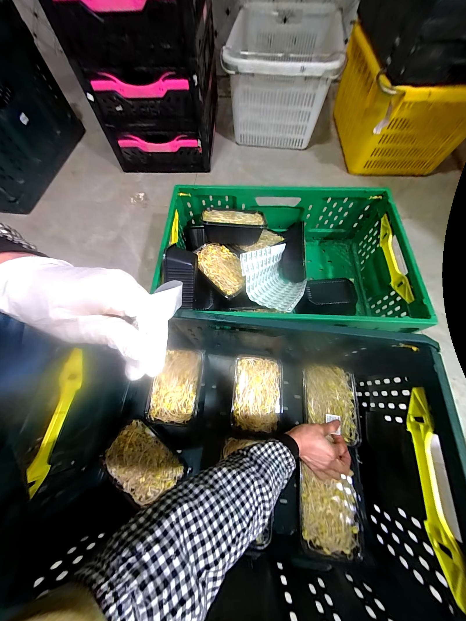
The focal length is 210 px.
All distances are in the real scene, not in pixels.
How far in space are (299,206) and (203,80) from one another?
562mm

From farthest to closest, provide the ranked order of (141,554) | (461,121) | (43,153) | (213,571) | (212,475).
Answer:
(43,153) → (461,121) → (212,475) → (213,571) → (141,554)

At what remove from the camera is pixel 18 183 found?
2.753 ft

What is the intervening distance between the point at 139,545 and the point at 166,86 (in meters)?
1.100

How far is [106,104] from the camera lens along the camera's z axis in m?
0.757

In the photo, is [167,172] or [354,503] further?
[167,172]

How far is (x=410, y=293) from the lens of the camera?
1.581ft

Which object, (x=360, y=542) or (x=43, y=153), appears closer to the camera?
(x=360, y=542)

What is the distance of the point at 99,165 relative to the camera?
40.39 inches

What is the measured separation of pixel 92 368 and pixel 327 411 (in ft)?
1.944

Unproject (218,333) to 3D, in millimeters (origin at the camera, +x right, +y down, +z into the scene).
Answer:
(-29, 46, 420)

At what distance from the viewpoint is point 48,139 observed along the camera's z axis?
993 mm

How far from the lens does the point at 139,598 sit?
6.24 inches

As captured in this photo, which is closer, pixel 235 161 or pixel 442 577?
pixel 442 577

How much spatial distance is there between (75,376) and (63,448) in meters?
0.240

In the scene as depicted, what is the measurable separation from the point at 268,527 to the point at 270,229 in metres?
0.773

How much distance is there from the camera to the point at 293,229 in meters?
0.683

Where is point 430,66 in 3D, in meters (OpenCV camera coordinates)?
(0.556, -0.688, 0.584)

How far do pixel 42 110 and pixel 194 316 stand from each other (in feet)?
4.491

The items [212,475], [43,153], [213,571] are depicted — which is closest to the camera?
[213,571]

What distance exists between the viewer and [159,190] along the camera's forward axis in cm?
93.7

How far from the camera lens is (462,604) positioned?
25.0 centimetres

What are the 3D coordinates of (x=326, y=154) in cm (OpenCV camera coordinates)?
(44.3, -73.7, 98.0)
